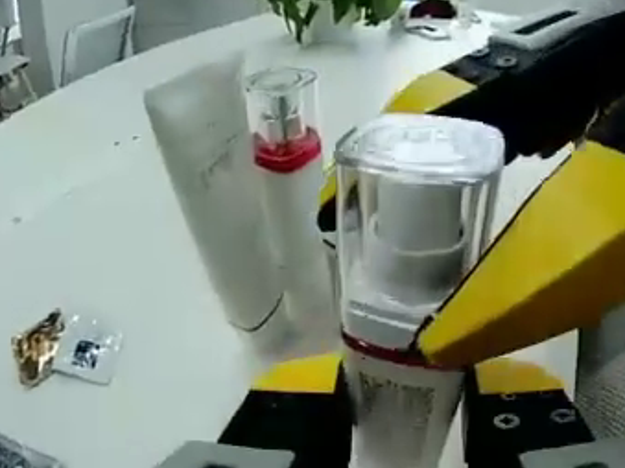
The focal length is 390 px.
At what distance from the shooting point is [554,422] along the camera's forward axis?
0.205 feet

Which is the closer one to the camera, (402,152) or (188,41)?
(402,152)

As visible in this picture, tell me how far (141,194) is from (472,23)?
130.9 centimetres

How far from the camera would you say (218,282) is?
216 mm

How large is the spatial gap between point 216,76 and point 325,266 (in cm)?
15.0

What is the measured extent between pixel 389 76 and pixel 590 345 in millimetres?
616

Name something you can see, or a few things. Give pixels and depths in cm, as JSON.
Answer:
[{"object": "white tube", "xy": [220, 199], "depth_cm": 18.6}, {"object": "pump bottle", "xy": [410, 292], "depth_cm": 6.9}]

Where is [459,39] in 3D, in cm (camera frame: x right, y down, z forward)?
(40.7, -55.7, 95.7)

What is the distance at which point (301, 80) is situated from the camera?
204mm

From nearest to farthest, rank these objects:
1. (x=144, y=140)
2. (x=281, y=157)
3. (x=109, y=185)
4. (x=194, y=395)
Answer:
1. (x=281, y=157)
2. (x=194, y=395)
3. (x=109, y=185)
4. (x=144, y=140)

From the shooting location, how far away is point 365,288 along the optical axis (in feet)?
0.24

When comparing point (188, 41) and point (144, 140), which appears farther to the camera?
point (188, 41)

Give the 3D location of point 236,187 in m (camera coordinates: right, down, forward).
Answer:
(-0.039, -0.023, 0.194)

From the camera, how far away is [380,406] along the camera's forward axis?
0.09 m

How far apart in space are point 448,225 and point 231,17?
3176 mm

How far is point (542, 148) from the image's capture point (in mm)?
99

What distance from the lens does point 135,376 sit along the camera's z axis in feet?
0.83

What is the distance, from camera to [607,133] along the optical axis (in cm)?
5.3
